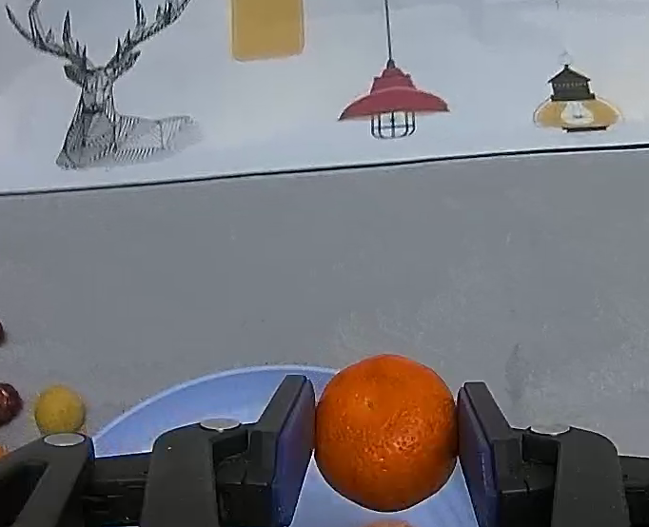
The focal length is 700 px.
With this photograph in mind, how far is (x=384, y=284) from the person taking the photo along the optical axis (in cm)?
40.1

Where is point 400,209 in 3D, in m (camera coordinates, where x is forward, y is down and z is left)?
(0.450, -0.034, -0.048)

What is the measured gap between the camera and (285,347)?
0.378 meters

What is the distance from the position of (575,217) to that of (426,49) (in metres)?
0.199

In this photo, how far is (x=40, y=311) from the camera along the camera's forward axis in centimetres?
43.0

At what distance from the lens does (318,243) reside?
0.439 meters

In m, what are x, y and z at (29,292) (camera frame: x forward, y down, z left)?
(0.446, 0.021, 0.196)

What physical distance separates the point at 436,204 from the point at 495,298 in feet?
0.297

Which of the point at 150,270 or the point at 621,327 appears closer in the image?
the point at 621,327

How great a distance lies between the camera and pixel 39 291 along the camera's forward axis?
0.445 m

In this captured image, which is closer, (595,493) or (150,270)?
(595,493)

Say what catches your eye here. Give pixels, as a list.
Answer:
- blue plate [166, 411]

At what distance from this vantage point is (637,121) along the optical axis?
18.82 inches

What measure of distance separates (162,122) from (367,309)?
0.899 feet

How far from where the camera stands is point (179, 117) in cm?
56.4

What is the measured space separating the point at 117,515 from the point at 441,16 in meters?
0.515

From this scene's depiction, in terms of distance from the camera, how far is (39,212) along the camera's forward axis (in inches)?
20.21

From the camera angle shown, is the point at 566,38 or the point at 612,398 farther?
the point at 566,38
